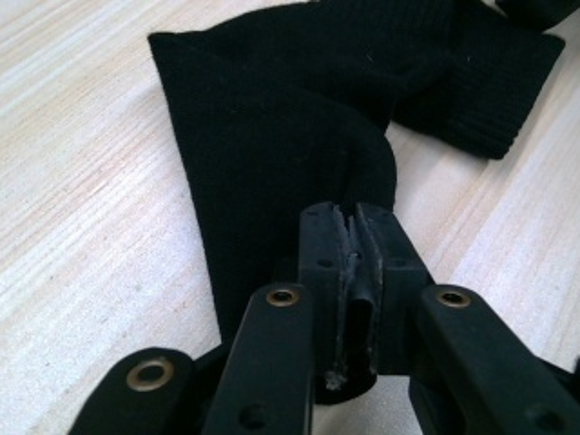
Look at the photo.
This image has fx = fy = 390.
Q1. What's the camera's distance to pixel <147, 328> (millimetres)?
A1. roughly 108 millimetres

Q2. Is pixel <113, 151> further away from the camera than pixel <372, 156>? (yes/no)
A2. yes

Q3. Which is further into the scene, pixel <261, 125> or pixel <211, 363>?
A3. pixel <261, 125>

